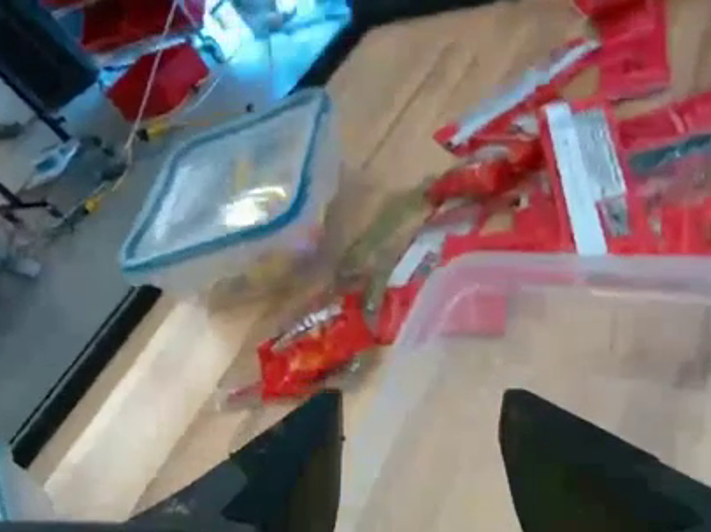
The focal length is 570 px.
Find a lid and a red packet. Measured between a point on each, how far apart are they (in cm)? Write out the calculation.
Lid: at (710, 353), depth ≈ 27.9 cm
Red packet: at (487, 125), depth ≈ 46.2 cm
Offset across the image ≈ 18.8 cm
Depth offset = 46.2 - 27.9 = 18.3 cm
Total distance = √(offset across the image² + depth offset²) = √(18.8² + 18.3²) = 26.2 cm
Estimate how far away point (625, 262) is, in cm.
31.5
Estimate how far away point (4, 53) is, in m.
3.164
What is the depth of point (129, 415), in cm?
45.0
